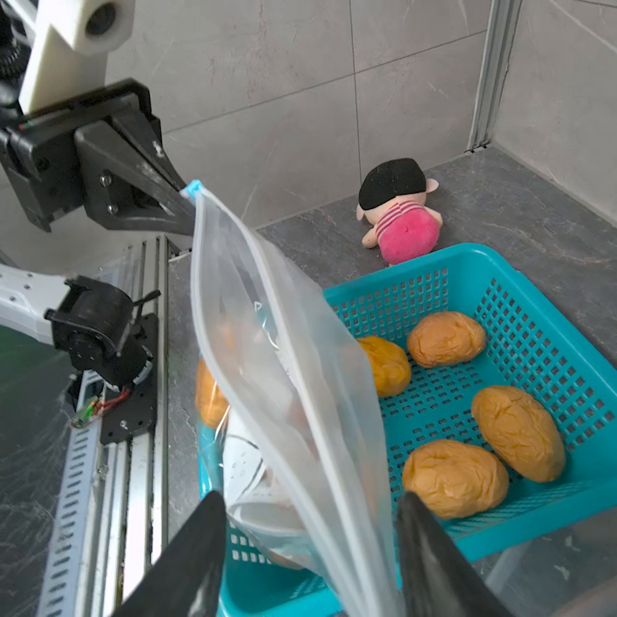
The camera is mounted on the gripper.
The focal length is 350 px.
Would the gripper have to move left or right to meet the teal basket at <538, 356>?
Right
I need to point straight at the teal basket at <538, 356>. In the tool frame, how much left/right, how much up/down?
Right: 214 millimeters; down: 101 millimeters
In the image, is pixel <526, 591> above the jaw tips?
No
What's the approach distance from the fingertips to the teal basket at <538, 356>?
221 millimeters
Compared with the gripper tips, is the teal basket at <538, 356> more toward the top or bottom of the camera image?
Top
